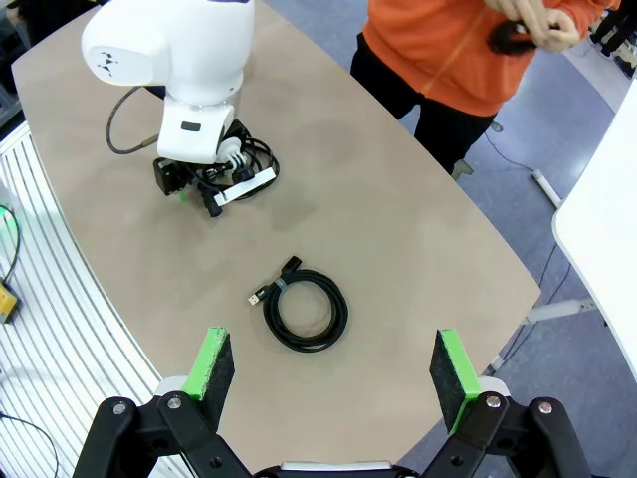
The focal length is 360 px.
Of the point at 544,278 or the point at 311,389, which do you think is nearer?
the point at 311,389

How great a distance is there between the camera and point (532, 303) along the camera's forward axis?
0.598 metres

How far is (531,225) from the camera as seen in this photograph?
171.6 centimetres

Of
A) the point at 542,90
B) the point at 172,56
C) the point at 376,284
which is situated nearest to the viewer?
the point at 172,56

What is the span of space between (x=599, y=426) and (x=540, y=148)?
173.2 centimetres

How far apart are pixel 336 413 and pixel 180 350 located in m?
0.250

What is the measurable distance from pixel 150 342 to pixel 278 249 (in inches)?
9.60

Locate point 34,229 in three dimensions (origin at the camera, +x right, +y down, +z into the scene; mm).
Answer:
(-647, -37, 632)

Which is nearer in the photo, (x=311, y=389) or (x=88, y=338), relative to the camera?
(x=311, y=389)

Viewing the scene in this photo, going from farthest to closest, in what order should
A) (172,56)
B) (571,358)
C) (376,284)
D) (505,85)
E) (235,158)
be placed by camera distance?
(571,358)
(505,85)
(376,284)
(235,158)
(172,56)

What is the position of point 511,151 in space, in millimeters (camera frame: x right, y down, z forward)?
(1102, -543, 1838)

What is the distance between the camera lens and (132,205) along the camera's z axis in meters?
0.539

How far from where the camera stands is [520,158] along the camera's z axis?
1.836 m

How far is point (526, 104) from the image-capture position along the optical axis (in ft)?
6.540

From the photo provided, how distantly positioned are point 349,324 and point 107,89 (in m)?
0.647

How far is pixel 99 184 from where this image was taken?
54.0 centimetres

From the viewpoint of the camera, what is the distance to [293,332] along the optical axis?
52.2 cm

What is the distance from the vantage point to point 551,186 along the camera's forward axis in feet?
5.978

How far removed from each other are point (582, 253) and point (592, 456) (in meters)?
1.710

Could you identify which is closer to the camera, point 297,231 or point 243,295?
point 243,295

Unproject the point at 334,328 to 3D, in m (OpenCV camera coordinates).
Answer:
(0.021, 0.120, 0.516)

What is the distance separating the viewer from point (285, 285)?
0.524 metres

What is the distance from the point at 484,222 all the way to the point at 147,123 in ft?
2.126
